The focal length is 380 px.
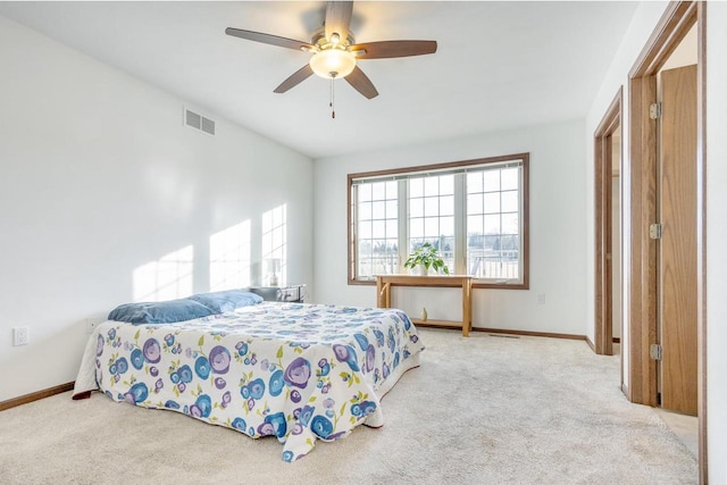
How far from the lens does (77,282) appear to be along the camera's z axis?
2.78m

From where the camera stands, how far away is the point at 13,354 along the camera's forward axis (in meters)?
2.44

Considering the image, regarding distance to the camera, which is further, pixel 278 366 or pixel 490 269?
pixel 490 269

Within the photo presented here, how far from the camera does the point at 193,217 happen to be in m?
3.76

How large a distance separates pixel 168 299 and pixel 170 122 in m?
1.65

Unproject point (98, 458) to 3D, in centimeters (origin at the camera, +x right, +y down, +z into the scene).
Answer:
(-126, 102, 180)

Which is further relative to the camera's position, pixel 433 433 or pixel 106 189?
pixel 106 189

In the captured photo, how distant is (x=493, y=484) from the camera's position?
5.22 feet

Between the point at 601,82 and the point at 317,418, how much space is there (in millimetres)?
3572

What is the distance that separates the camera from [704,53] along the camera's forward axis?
4.86 feet

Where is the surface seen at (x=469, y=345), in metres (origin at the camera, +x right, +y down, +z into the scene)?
(1.12, 1.09, 4.02)

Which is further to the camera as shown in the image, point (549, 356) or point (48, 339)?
point (549, 356)

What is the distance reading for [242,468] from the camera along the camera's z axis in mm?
1719

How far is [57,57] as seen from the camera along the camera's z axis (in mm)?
2701

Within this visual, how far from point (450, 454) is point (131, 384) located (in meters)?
2.07

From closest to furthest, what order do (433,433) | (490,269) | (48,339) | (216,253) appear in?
1. (433,433)
2. (48,339)
3. (216,253)
4. (490,269)

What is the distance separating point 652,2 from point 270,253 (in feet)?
13.8

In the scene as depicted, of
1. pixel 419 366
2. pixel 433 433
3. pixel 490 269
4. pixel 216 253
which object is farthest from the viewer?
pixel 490 269

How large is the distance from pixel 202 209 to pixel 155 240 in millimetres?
630

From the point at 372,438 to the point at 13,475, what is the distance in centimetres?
161

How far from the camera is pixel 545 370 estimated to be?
313cm

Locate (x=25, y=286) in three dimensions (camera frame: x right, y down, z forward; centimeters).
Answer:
(-223, 29, 250)

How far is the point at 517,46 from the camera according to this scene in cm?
274
